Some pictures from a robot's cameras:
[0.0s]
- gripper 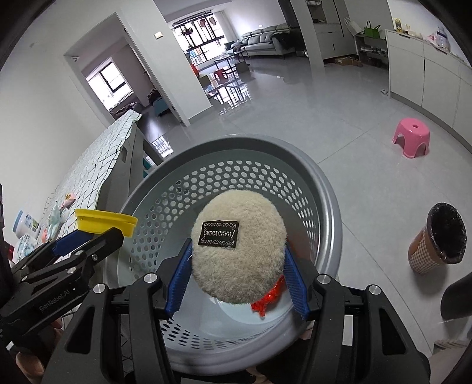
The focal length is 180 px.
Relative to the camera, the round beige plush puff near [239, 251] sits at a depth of 0.096 m.
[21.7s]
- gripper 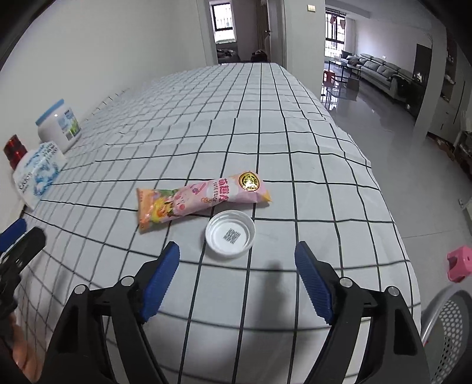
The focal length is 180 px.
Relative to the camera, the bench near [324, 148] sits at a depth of 0.213 m.
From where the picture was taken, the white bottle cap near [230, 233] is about 0.155 m away.
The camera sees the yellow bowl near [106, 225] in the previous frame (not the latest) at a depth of 0.133 m.
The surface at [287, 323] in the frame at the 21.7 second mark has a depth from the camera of 0.105 m.
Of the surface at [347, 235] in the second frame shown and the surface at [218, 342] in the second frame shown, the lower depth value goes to the surface at [218, 342] in the second frame shown.
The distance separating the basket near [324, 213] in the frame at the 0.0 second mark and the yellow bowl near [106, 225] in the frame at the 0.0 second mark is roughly 0.182 m.
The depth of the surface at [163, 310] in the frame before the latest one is 0.060 m.
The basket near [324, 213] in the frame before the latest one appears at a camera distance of 0.120 m.
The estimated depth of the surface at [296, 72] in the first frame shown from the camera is 2.280 m.
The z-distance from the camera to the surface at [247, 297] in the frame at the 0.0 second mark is 0.092 m.
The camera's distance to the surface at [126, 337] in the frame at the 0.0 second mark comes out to 0.106 m.
